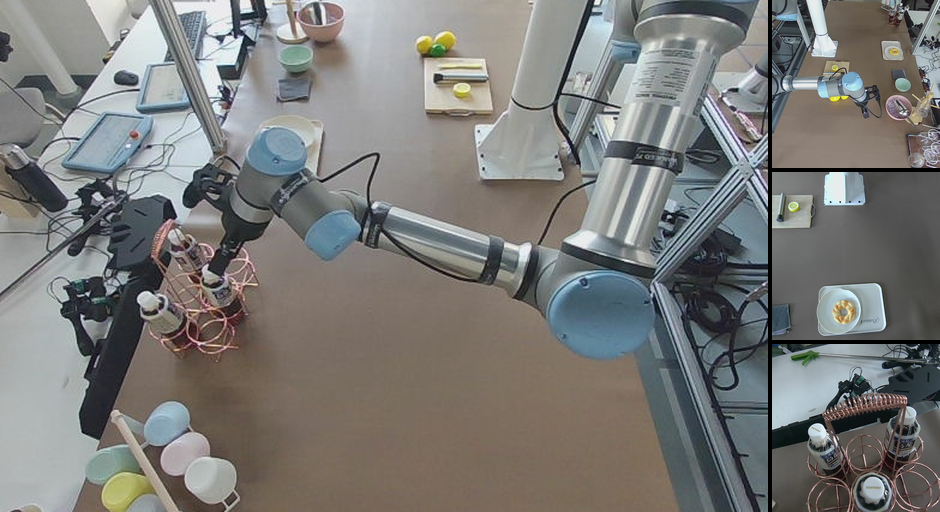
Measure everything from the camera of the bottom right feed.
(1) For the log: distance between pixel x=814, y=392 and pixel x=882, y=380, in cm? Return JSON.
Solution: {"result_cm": 33.5}
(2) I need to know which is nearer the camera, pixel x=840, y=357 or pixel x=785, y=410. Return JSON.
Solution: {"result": "pixel x=785, y=410"}
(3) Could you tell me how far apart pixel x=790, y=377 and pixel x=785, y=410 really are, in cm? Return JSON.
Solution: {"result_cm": 22.4}
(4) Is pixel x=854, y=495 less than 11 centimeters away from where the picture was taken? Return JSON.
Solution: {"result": false}
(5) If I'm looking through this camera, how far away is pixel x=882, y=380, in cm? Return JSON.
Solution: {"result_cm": 79.5}
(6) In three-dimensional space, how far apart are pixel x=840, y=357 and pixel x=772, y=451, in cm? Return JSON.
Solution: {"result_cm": 61.9}
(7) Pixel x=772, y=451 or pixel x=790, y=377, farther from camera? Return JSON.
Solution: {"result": "pixel x=790, y=377"}
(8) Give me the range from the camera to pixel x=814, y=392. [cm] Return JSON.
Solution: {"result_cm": 79.0}
